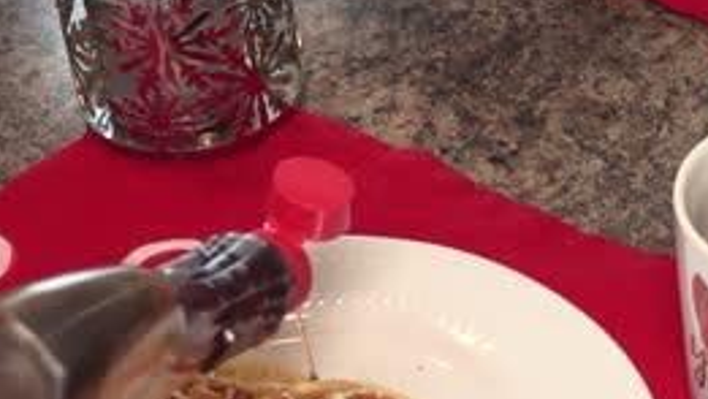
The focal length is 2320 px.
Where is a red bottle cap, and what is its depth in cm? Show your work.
Position in the image: (307, 213)
Edges: (291, 308), (318, 158)
Apparent size = sqrt((318 - 291)^2 + (308 - 158)^2) = 152 px
Real size ≈ 4.9 cm
Depth = focal length * real size / apparent size = 2320 * 4.9 / 152 = 74.8 cm
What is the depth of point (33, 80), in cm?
95.3
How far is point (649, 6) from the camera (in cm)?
97.3
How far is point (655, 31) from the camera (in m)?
0.96
